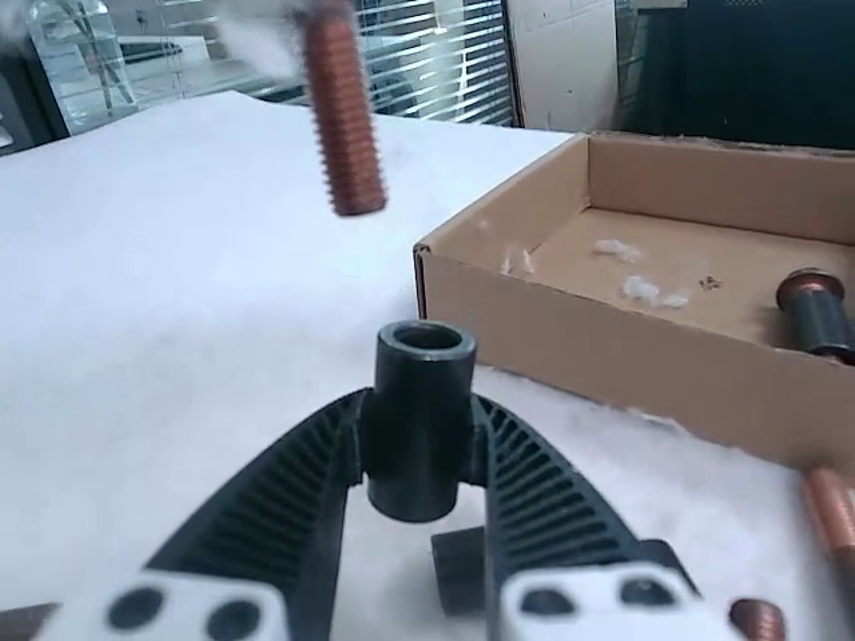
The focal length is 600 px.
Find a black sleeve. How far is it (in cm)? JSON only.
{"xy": [422, 462], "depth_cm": 12.2}
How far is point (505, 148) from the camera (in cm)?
45.9
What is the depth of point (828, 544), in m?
0.148
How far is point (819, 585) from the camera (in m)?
0.143
